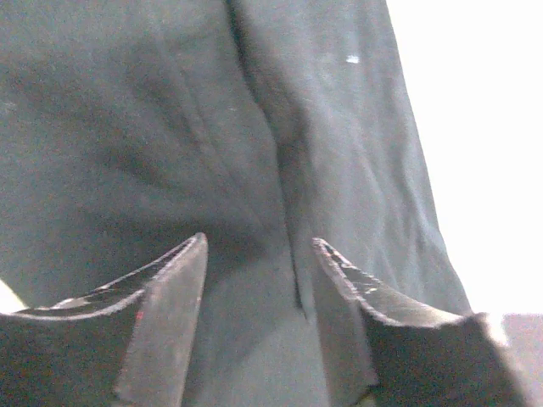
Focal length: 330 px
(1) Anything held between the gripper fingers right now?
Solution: Nothing gripped, fingers are open
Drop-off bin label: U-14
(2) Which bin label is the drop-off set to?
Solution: The drop-off bin is labelled U-14.
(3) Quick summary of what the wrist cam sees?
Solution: A dark, creased cloth lies on a white surface, with two gripper fingers at the bottom of the frame.
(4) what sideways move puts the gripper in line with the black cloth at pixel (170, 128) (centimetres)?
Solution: 3.8 centimetres to the left
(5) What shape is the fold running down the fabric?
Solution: Long, narrow ridge
